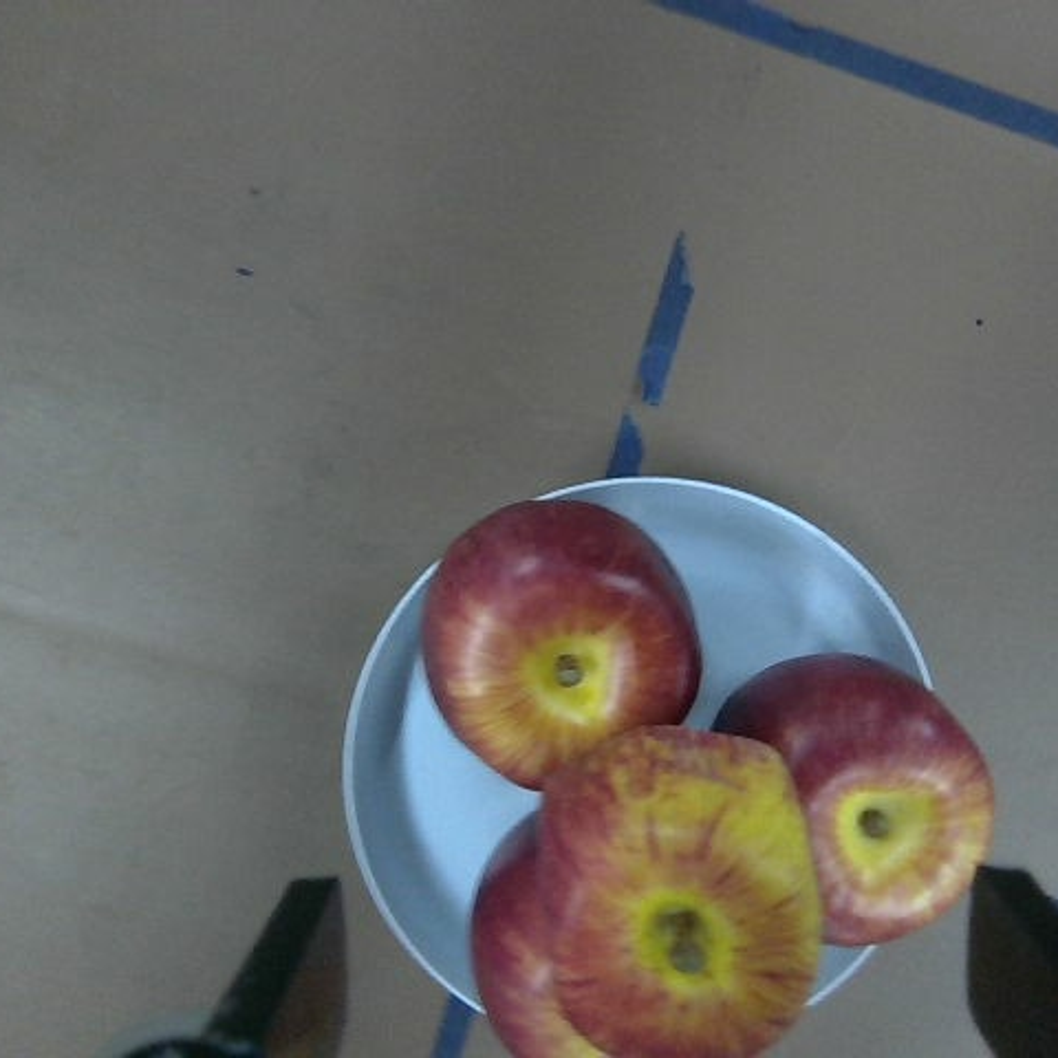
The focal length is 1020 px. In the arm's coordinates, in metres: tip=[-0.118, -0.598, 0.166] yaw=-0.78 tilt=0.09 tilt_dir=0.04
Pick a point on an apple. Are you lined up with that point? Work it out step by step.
Apple: at (891, 776)
Where the gripper would land: (619, 796)
Offset right in the image ≈ 0.073 m
Offset up in the image ≈ -0.010 m
Image right, in the arm's axes = (cos(yaw), sin(yaw)) = (cos(-0.78), sin(-0.78)) = (0.711, -0.703)
Image up, in the arm's axes = (-sin(yaw), cos(yaw)) = (0.703, 0.711)
Move = offset right × image right + offset up × image up = 0.073 × (0.711, -0.703) + (-0.010) × (0.703, 0.711) = (0.045, -0.058) m
New position = tip + move = (-0.118, -0.598) + (0.045, -0.058) = (-0.073, -0.656) m
Length of the move = √(0.045² + (-0.058)²) = 0.073 m
Lined up (within 0.02 m)? 0.073 ≥ 0.02, so no
